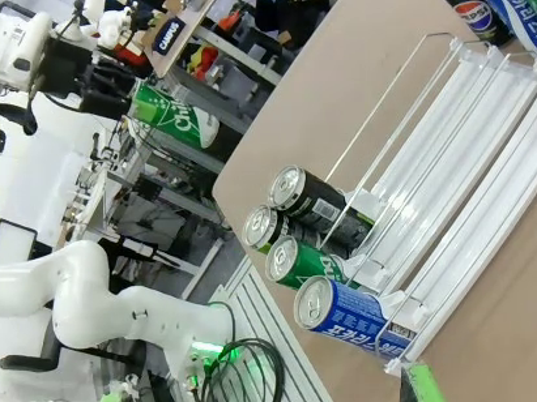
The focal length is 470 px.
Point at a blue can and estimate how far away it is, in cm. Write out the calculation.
Pixel: (346, 313)
Edges: (346, 341), (364, 292)
Size in the image = √((364 - 346)² + (341 - 292)²) = 52 px
True size ≈ 5.0 cm
Depth = focal length · true size / size in the image = 470 · 5.0 / 52 = 45.2 cm
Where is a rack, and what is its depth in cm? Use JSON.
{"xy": [465, 172], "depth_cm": 52.3}
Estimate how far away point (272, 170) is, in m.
0.892
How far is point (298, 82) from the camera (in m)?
0.943
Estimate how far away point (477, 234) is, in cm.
48.2
